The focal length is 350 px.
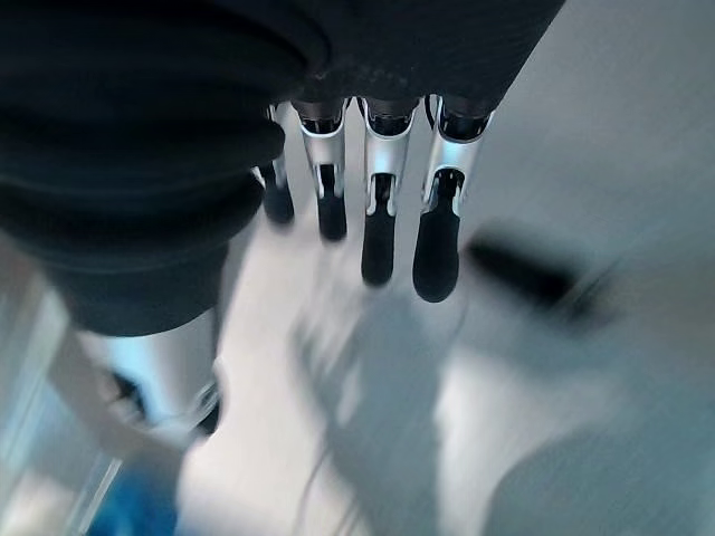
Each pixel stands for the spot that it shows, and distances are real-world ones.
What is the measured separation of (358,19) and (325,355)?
0.545 m

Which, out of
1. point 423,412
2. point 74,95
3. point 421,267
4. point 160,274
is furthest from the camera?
point 423,412

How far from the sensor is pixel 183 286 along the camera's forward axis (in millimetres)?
69

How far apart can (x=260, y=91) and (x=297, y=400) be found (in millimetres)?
584

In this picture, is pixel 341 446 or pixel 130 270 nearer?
pixel 130 270

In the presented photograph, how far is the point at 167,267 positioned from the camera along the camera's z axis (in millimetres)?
61

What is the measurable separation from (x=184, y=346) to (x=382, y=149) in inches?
4.15

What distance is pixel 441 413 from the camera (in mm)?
543

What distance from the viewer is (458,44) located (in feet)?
0.270

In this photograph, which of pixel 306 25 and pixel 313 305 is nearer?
pixel 306 25

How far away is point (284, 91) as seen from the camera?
0.061 m

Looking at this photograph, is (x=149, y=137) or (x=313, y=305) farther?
(x=313, y=305)

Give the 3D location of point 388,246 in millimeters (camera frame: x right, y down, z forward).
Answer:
(21, -18, 160)

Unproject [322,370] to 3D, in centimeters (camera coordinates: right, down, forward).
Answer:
(-3.1, 14.1, 58.2)

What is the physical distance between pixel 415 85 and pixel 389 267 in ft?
0.270

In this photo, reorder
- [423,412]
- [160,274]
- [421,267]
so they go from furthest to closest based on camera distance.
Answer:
[423,412]
[421,267]
[160,274]

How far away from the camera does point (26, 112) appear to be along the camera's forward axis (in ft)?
0.126

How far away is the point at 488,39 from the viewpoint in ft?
0.262

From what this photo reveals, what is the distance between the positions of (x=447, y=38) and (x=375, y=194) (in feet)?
0.252

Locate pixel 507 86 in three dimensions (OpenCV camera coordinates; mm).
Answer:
(47, -56, 99)

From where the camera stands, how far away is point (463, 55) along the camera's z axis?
3.38 inches

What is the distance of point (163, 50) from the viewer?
4.1 centimetres

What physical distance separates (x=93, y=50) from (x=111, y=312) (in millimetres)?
46
